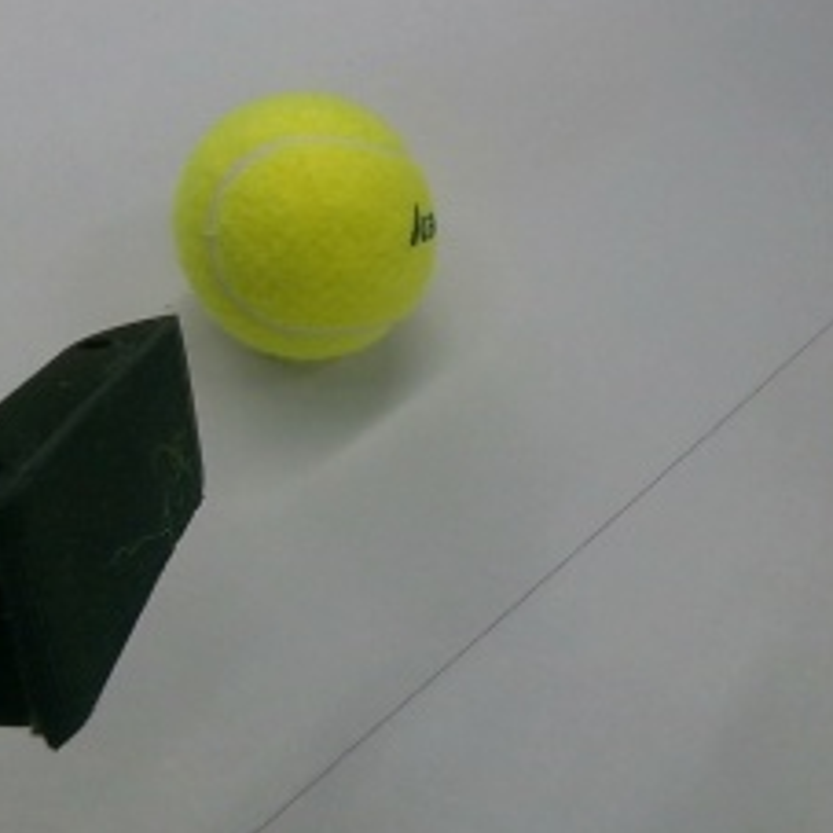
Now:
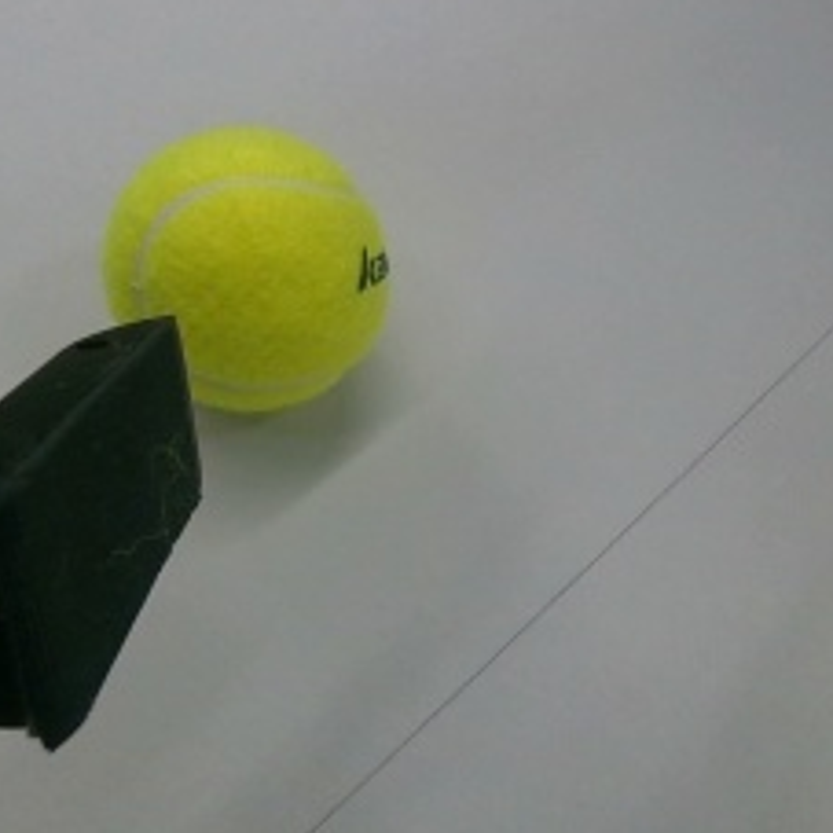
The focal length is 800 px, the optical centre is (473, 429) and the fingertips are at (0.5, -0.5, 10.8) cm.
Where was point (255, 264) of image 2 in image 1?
[318, 214]
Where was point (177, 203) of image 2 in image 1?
[248, 157]
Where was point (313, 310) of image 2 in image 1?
[370, 259]
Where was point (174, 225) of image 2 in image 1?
[245, 177]
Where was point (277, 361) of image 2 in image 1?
[335, 307]
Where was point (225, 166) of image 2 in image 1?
[293, 125]
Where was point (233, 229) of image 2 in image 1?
[299, 181]
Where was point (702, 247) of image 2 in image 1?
[725, 227]
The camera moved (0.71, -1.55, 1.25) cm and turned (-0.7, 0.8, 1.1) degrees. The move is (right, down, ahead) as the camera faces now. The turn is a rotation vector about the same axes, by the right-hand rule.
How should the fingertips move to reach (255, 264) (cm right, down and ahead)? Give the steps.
Match in image 1: (318, 214)
Lens distortion: small
Corrected for the turn = (318, 214) rotated by (0.7, -0.8, -1.1) degrees = (302, 206)
Parallax in y = 206 − 264 = -58 px
Pixels from centre = 206 − 429 = -223 px
Depth = (focal length × move down − pixels from centre × move ahead) / parallax = (800 × (-1.55) − (-223) × 1.25) / (-58) = (-1240 − (-278.75)) / (-58) = -961.25 / (-58) = 16.6 cm
Right of the camera = (x − centre x) × depth / focal length = (255 − 473) × 16.6 / 800 = -4.5 cm
Down from the camera = (y − centre y) × depth / focal length = (264 − 429) × 16.6 / 800 = -3.4 cm
Offset = (right, down, depth) − fingertips = (-4.5, -3.4, 16.6) − (0.5, -0.5, 10.8) = (-5.0, -2.9, 5.8) cm
Would the fingertips close on that exact spot? no
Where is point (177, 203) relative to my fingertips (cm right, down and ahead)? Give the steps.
Match in image 1: (248, 157)
Lens distortion: small
Corrected for the turn = (248, 157) rotated by (0.7, -0.8, -1.1) degrees = (230, 149)
Parallax in y = 149 − 203 = -54 px
Pixels from centre = 149 − 429 = -280 px
Depth = (focal length × move down − pixels from centre × move ahead) / parallax = (800 × (-1.55) − (-280) × 1.25) / (-54) = (-1240 − (-350)) / (-54) = -890 / (-54) = 16.5 cm
Right of the camera = (x − centre x) × depth / focal length = (177 − 473) × 16.5 / 800 = -6.1 cm
Down from the camera = (y − centre y) × depth / focal length = (203 − 429) × 16.5 / 800 = -4.7 cm
Offset = (right, down, depth) − fingertips = (-6.1, -4.7, 16.5) − (0.5, -0.5, 10.8) = (-6.6, -4.2, 5.7) cm
Would the fingertips close on that exact spot? no
